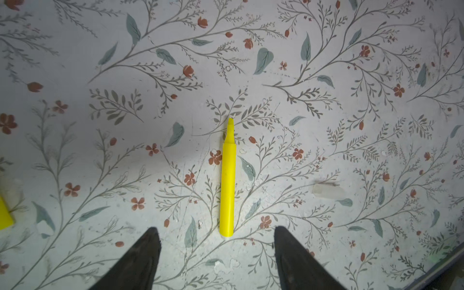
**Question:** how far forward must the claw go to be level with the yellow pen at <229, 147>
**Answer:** 9.4 cm ahead.

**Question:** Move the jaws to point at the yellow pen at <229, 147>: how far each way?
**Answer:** About 1.4 cm right and 0.5 cm up.

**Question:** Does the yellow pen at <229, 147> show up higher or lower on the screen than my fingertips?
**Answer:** The yellow pen at <229, 147> is higher in the photo.

